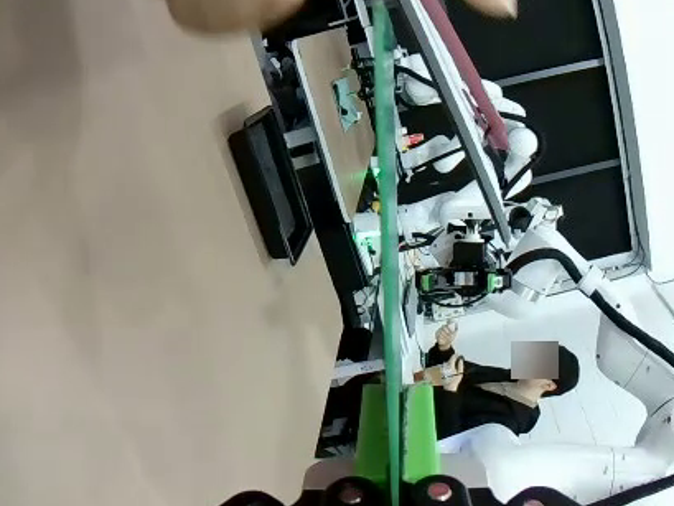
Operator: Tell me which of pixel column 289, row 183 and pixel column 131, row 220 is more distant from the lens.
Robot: pixel column 289, row 183
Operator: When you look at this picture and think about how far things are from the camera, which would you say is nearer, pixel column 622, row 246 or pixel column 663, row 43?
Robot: pixel column 663, row 43
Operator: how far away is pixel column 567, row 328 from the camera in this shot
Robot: ~4.50 m
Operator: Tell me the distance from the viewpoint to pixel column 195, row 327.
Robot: ~0.51 m
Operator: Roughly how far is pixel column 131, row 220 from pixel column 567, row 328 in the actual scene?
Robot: ~4.57 m
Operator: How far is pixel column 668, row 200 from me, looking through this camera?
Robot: ~4.37 m
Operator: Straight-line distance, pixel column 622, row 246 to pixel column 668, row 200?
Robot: ~0.65 m
